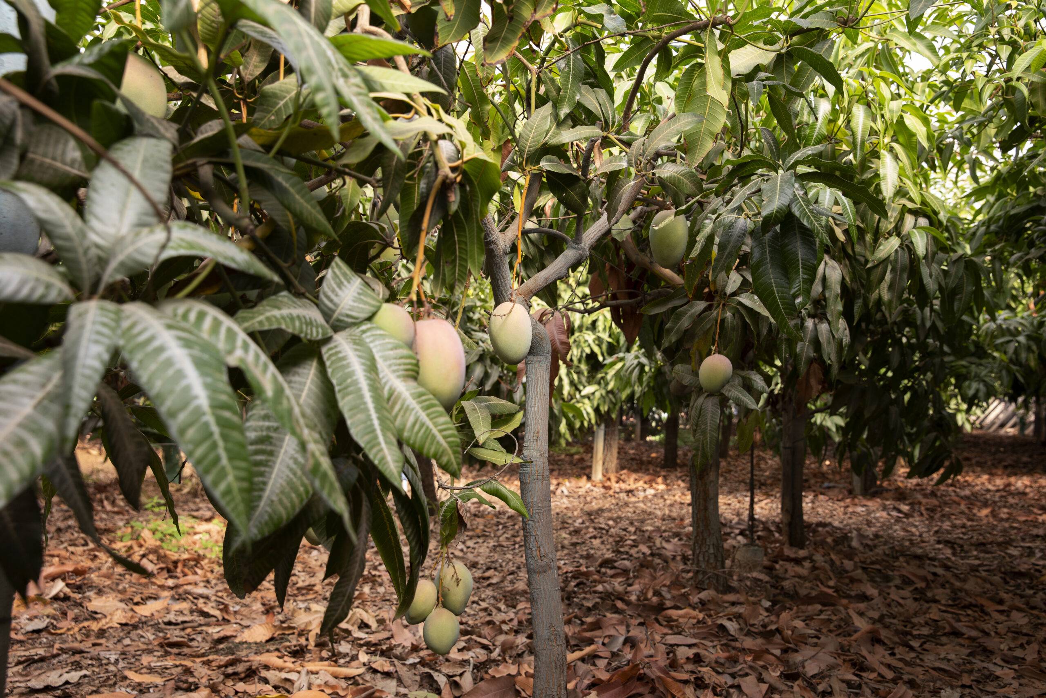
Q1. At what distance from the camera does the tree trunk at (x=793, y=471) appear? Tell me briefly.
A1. About 140.2 in.

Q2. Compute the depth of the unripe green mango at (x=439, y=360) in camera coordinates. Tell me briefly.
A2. 38.5 in, roughly.

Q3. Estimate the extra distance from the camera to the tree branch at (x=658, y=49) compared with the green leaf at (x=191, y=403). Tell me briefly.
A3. The tree branch at (x=658, y=49) is farther by 36.7 in.

